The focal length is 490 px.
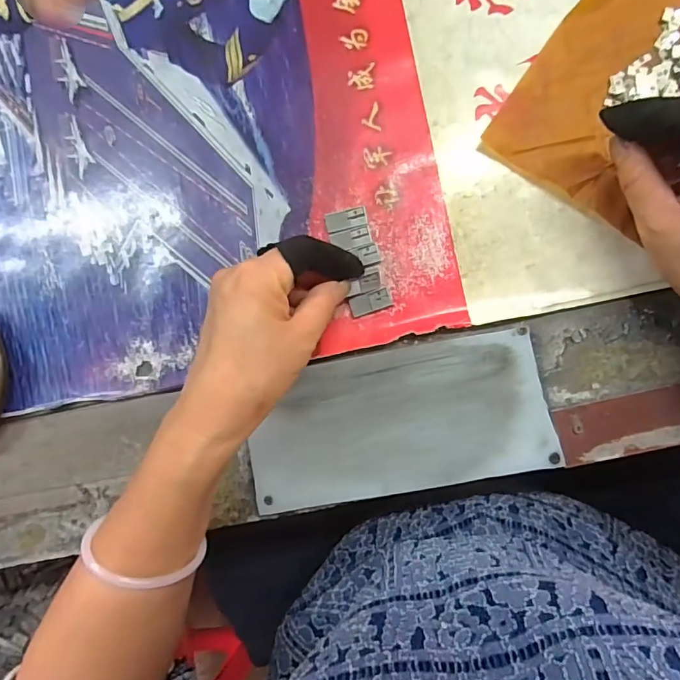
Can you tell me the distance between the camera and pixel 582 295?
1.008 feet

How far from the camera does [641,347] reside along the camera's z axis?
1.009 ft

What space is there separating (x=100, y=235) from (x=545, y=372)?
32.6 centimetres

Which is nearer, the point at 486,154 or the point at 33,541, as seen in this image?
the point at 486,154

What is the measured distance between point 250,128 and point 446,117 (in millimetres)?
136

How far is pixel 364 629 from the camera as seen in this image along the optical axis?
25.6 centimetres

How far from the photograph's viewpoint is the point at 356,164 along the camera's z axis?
1.081 feet

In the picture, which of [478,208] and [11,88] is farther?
[11,88]

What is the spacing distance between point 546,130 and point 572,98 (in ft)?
0.09

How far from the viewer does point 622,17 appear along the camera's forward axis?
0.986 ft

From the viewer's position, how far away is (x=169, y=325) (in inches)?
13.79

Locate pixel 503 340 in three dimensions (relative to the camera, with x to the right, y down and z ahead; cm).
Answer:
(10.6, 0.0, 31.1)

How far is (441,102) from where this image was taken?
1.052 feet

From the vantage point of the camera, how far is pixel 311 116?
333 mm

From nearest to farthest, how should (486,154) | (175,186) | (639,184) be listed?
(639,184), (486,154), (175,186)

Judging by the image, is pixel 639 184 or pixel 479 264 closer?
pixel 639 184

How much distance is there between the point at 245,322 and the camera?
9.92 inches

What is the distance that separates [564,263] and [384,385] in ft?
0.47

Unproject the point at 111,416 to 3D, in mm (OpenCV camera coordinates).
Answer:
(-163, 54, 360)

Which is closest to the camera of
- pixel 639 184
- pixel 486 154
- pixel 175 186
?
pixel 639 184

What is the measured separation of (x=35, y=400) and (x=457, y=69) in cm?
37.8

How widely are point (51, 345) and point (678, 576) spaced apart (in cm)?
51.1

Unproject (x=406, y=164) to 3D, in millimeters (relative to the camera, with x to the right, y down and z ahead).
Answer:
(45, -119, 324)
